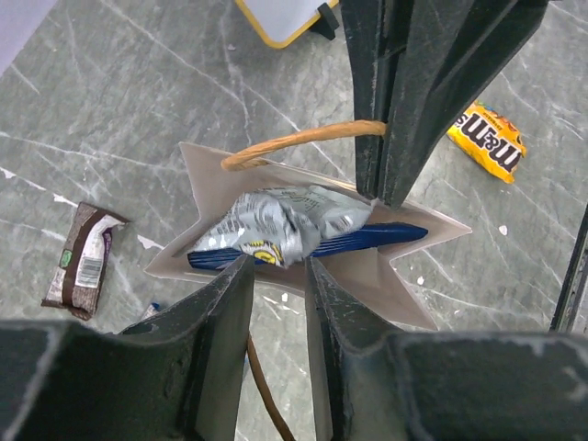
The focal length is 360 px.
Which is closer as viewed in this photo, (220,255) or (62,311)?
(220,255)

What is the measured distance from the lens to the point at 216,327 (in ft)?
0.274

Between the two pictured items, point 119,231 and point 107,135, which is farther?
point 107,135

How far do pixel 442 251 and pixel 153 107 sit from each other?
0.372 metres

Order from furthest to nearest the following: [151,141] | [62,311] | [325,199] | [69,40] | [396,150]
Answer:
[69,40] → [151,141] → [62,311] → [325,199] → [396,150]

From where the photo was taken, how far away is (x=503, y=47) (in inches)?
4.31

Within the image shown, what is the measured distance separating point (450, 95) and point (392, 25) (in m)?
0.031

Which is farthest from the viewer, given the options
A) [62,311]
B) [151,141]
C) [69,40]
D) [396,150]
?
[69,40]

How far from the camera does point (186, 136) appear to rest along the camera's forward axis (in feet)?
1.389

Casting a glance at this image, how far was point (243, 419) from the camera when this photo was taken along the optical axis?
0.347 metres

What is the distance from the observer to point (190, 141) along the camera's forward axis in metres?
0.421

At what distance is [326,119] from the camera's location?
1.382ft

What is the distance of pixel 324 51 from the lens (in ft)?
1.457

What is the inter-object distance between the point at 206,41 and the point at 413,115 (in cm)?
43.5

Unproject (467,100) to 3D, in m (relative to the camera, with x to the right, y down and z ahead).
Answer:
(0.055, -0.038, 0.112)

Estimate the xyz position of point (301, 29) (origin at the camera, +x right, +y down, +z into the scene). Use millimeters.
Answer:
(10, -227, 421)

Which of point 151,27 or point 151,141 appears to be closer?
point 151,141

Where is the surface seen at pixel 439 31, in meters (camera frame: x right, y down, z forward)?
(0.034, -0.045, 0.083)

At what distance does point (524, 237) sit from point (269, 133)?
11.85 inches

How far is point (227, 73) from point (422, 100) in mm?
398

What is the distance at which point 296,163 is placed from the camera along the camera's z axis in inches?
16.13

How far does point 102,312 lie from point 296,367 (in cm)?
21.1

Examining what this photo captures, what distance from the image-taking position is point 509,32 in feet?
0.357
